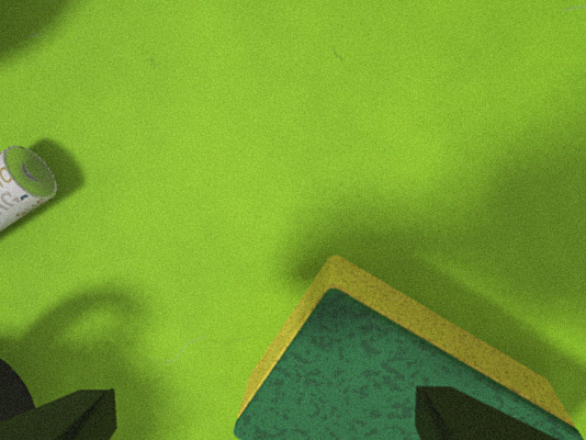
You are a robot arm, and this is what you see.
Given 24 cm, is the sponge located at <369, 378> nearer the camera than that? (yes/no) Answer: yes
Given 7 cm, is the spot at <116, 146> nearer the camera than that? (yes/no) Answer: no
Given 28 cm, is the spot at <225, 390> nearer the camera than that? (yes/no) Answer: yes
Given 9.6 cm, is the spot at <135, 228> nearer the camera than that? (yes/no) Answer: no
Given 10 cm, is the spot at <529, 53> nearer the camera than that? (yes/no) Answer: no
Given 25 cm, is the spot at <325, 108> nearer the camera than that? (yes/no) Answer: yes
